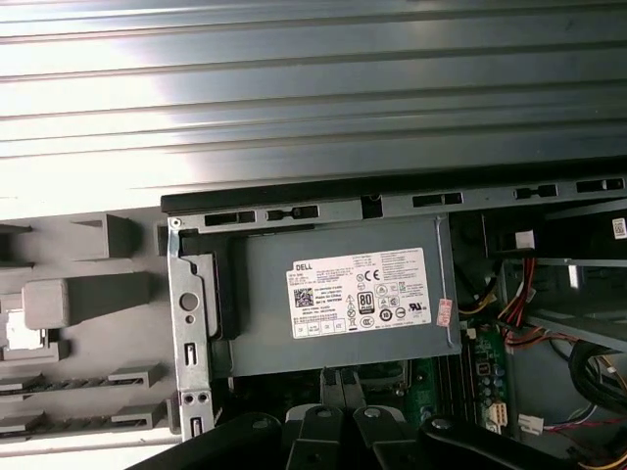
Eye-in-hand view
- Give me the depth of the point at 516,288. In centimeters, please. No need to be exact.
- The point at 516,288 has a depth from the camera of 36 cm.
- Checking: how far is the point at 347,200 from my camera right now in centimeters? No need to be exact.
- In this image, the depth of the point at 347,200 is roughly 21 cm.
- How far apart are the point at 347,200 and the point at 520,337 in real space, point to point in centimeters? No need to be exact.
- Measured point to point, the point at 347,200 and the point at 520,337 are 24 cm apart.
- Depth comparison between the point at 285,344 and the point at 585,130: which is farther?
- When the point at 285,344 and the point at 585,130 are compared by camera distance, the farther is the point at 585,130.
